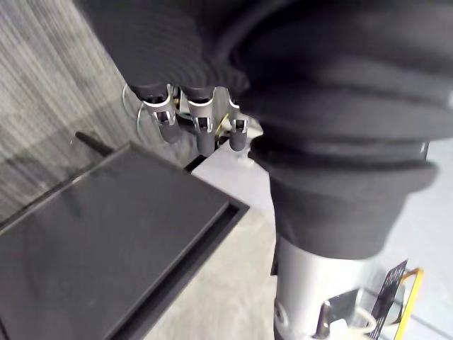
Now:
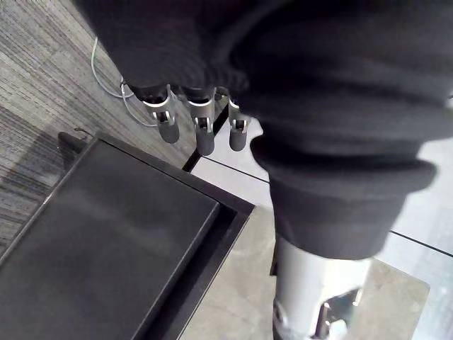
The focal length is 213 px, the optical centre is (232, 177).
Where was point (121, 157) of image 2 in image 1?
[153, 162]
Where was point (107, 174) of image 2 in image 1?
[140, 171]
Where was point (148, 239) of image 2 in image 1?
[177, 214]
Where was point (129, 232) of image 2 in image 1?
[162, 209]
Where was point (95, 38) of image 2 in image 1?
hidden
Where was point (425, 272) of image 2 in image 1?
hidden
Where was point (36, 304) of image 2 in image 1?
[73, 251]
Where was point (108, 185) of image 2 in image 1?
[142, 179]
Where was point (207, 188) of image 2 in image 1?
[220, 191]
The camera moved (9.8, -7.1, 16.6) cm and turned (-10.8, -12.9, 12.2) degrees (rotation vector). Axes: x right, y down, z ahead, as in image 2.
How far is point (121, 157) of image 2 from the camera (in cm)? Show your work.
In image 1: (153, 162)
Lens distortion: small
With the camera's turn undone = (153, 162) rotated by (10.8, 12.9, -12.2) degrees = (197, 135)
Parallax in x = 197 - 121 = 76 px
Pixels from centre = 197 - 232 = -35 px
Depth = (focal length × move right - pixels from centre × move ahead) / parallax = (213 × 9.8 - (-35) × 16.6) / 76 = (2087.4 - (-581)) / 76 = 2668.4 / 76 = 35.1 cm
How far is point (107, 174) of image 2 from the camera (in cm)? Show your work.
In image 1: (140, 171)
Lens distortion: small
With the camera's turn undone = (140, 171) rotated by (10.8, 12.9, -12.2) degrees = (188, 146)
Parallax in x = 188 - 107 = 81 px
Pixels from centre = 188 - 232 = -44 px
Depth = (focal length × move right - pixels from centre × move ahead) / parallax = (213 × 9.8 - (-44) × 16.6) / 81 = (2087.4 - (-730.4)) / 81 = 2817.8 / 81 = 34.8 cm
